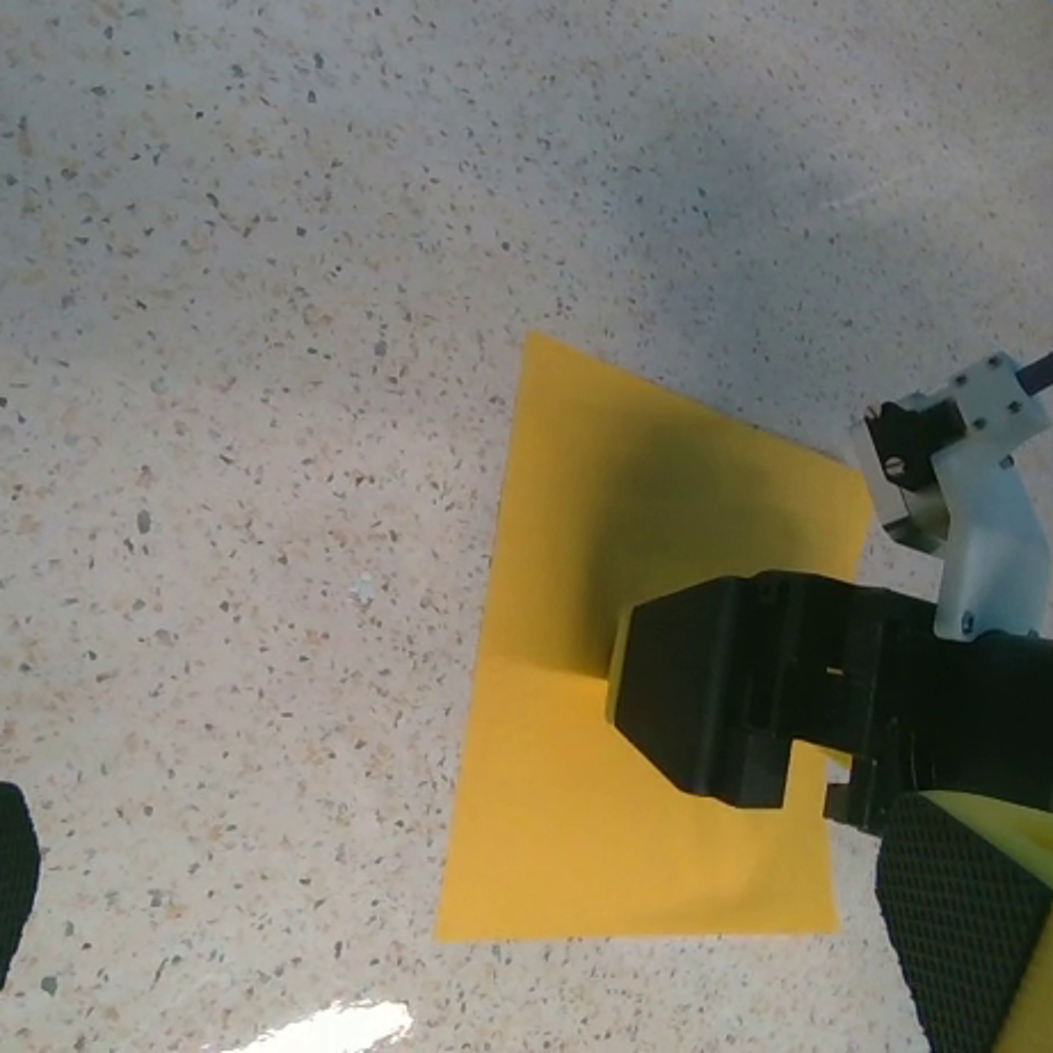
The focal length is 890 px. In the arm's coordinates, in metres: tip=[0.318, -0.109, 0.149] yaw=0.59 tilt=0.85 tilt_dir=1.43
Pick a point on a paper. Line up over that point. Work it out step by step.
Paper: pixel (642, 494)
Going straight down, the gripper lands at: (92, 710)
Error right in the picture ≈ 0.186 m
Error up in the picture ≈ 0.064 m
Picture right, in the arm's axes = (cos(yaw), sin(yaw)) = (cos(0.59), sin(0.59)) = (0.831, 0.556)
Picture up, in the arm's axes = (-sin(yaw), cos(yaw)) = (-0.556, 0.831)
Move = error right * picture right + error up * picture up = 0.186 * (0.831, 0.556) + 0.064 * (-0.556, 0.831) = (0.119, 0.157) m
Target = tip + move = (0.318, -0.109) + (0.119, 0.157) = (0.437, 0.048) m
Length of the move = sqrt(0.119^2 + 0.157^2) = 0.197 m
Already lined up (within 0.02 m)? 0.197 >= 0.02, so no
